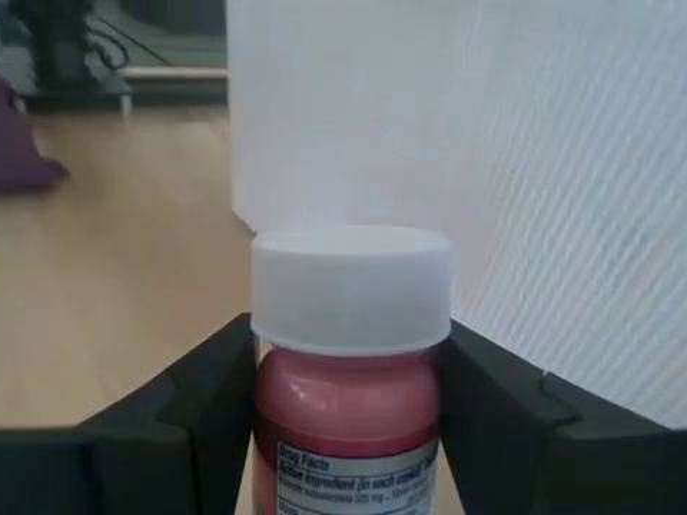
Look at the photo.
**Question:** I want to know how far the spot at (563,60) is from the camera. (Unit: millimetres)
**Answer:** 146 mm

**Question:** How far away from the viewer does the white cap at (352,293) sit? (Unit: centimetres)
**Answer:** 7.5 cm

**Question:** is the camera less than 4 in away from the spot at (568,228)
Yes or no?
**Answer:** No

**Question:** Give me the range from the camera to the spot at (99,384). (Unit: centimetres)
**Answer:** 19.7 cm

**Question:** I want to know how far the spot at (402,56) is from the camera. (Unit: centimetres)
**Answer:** 19.1 cm

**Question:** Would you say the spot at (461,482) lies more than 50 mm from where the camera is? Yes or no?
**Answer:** Yes

